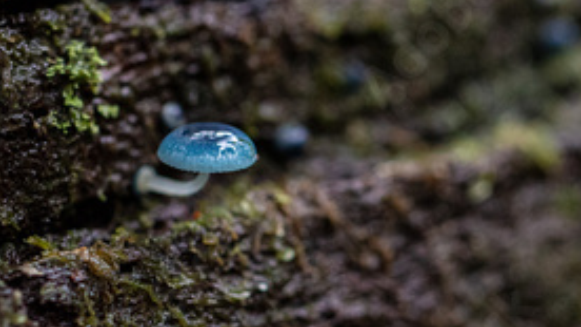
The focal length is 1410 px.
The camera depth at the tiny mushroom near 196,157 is 4.5 in.
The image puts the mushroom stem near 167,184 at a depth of 4.6 in.
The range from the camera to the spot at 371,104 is 5.3 in.
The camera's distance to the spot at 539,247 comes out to 5.5 in.
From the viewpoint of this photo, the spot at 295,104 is 5.1 in away.
